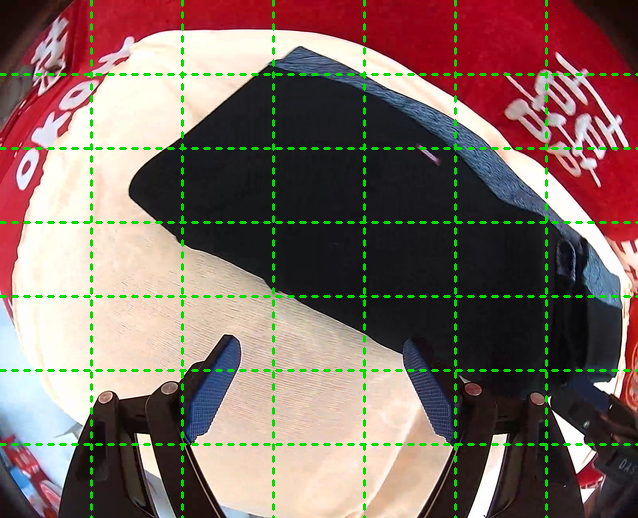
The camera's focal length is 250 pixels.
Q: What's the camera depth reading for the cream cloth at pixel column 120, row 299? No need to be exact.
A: 131 mm
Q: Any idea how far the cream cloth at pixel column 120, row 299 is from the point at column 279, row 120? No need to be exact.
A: 166 mm
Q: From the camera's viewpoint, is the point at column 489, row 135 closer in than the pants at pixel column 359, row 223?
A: No
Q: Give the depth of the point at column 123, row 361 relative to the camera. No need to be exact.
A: 128 mm
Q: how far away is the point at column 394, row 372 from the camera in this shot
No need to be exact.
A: 154 mm
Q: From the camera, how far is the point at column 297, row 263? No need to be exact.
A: 139 mm
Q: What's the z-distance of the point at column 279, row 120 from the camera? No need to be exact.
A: 136 mm
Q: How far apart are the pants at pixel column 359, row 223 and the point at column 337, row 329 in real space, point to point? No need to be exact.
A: 66 mm
